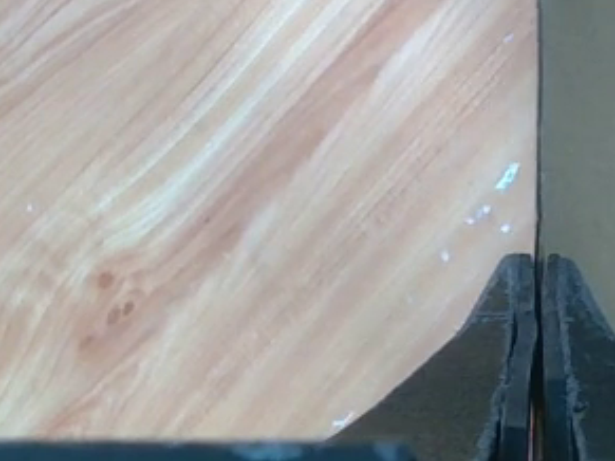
For this image, determine the depth of the point at (x=495, y=64). (in inches) Round it. Format: JSON

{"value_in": 9}

Less than 5.5 inches between the lens and the point at (x=303, y=288)? Format: JSON

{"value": false}

How far is the point at (x=201, y=362) from where the picture was taken in inches? Round it. Format: JSON

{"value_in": 11}

Depth of the point at (x=199, y=333) from the viewer in inches? Round it. Format: JSON

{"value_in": 11}

